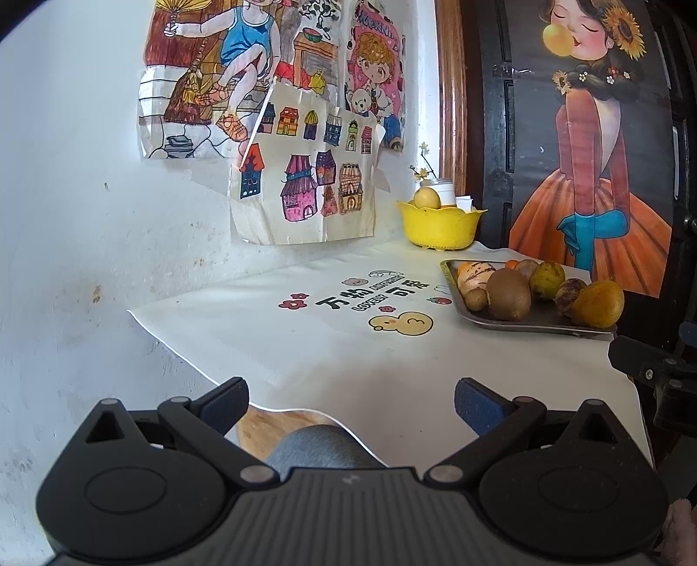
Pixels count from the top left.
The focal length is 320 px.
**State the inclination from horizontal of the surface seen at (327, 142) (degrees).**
About 89°.

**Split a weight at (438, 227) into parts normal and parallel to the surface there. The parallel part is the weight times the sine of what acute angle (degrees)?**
About 69°.

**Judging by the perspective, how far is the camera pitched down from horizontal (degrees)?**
About 17°.

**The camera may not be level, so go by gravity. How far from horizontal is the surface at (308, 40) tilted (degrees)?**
About 90°.

